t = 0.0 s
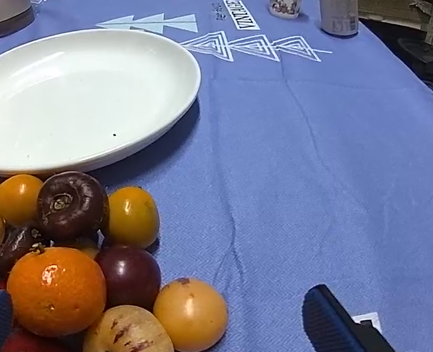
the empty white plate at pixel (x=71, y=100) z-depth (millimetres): 326
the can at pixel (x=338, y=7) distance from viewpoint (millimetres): 489
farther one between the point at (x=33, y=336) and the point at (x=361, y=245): point at (x=361, y=245)
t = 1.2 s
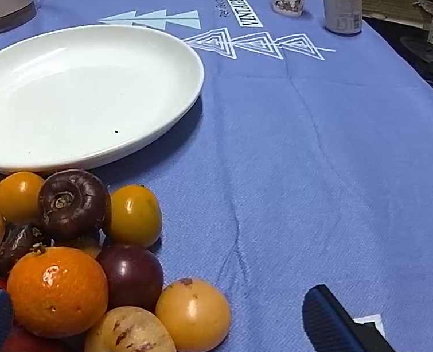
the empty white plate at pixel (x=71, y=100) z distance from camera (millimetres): 318
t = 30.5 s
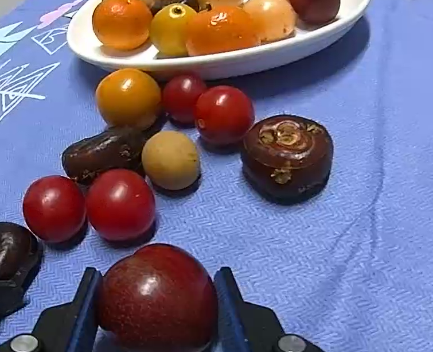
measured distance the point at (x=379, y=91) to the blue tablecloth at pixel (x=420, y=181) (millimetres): 72
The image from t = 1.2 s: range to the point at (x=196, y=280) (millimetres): 174
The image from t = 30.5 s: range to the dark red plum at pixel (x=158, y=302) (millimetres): 95
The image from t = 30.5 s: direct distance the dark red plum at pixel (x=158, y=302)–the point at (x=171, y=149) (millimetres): 79
